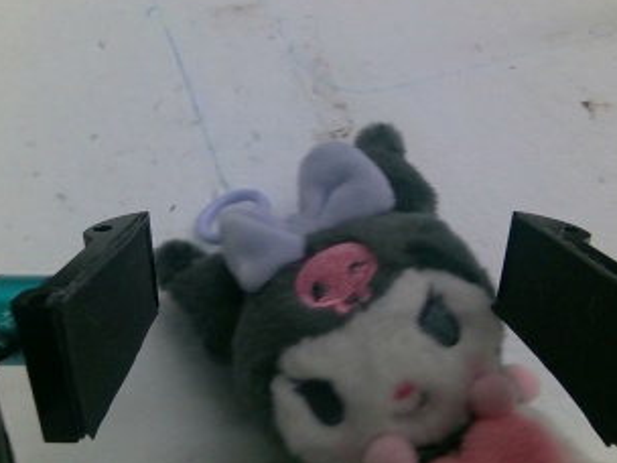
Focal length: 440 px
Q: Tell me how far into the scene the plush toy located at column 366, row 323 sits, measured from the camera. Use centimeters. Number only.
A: 9.2
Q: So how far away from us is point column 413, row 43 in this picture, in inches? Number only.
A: 8.7
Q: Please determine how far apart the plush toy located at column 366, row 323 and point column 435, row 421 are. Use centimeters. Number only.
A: 2.4
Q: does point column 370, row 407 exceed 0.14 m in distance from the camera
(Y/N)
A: N
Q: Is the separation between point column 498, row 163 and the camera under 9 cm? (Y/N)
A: N
